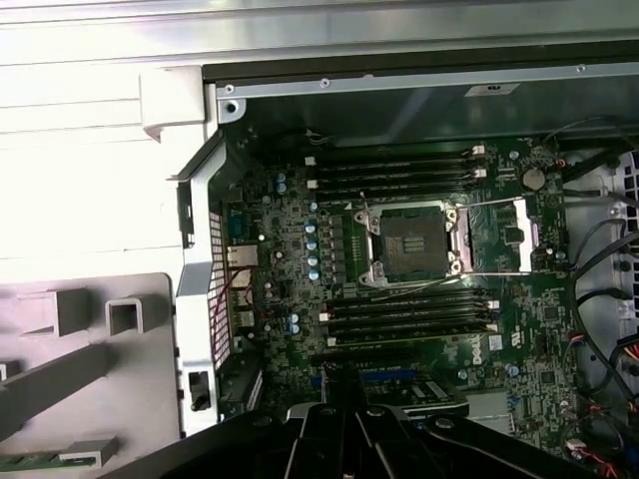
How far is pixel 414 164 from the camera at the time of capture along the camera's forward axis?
1.167 feet

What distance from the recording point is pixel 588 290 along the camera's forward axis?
1.206 feet

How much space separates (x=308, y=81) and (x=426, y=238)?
0.197 metres

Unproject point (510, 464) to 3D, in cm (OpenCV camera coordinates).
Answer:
(4.2, 4.7, 8.4)

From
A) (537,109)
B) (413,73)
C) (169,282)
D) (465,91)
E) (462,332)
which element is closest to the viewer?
(413,73)

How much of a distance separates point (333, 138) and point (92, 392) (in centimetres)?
31.8

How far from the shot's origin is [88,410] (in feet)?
1.185

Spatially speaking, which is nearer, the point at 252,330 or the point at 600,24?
the point at 252,330

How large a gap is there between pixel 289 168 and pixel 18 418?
264 millimetres

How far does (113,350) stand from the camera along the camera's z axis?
0.363 meters

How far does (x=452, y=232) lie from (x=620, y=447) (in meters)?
0.240

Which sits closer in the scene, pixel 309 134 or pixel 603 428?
pixel 309 134

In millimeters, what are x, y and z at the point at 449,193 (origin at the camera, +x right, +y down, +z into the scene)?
(119, -49, 356)

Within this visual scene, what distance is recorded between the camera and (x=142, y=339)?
364 millimetres

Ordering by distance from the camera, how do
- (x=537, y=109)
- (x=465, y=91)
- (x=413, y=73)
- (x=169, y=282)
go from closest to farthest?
1. (x=413, y=73)
2. (x=465, y=91)
3. (x=537, y=109)
4. (x=169, y=282)

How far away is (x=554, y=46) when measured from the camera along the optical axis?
0.689 feet

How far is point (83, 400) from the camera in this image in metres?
0.361

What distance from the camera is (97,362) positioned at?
0.350 m

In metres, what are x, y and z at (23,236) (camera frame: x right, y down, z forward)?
(-0.277, -0.010, 0.368)

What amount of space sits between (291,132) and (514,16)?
0.843ft

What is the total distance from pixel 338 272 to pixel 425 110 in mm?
152

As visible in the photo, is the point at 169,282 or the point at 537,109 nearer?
the point at 537,109

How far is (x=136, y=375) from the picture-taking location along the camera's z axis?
0.363 meters
